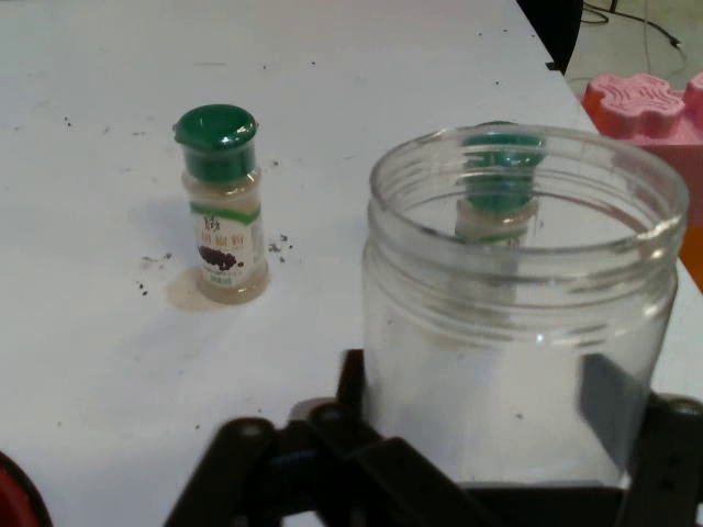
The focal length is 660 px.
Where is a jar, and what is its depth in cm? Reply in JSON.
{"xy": [215, 134], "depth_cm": 30.2}
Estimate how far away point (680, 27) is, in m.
1.896
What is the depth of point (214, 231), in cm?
33.3
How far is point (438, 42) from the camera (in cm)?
61.4
